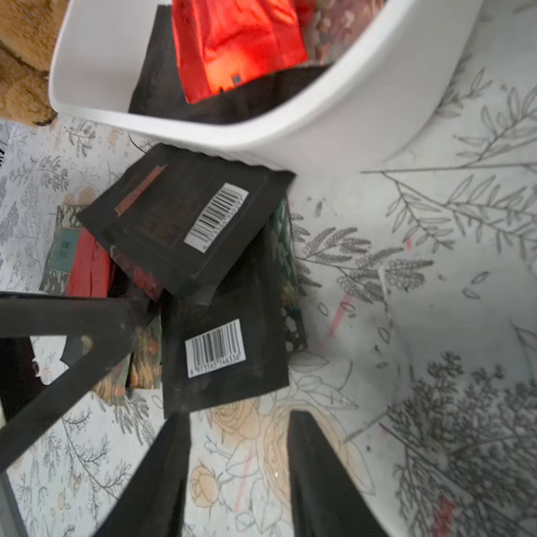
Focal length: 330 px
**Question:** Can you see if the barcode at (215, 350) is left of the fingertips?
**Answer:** Yes

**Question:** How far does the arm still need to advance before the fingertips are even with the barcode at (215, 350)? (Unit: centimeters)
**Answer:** Around 4.9 centimeters

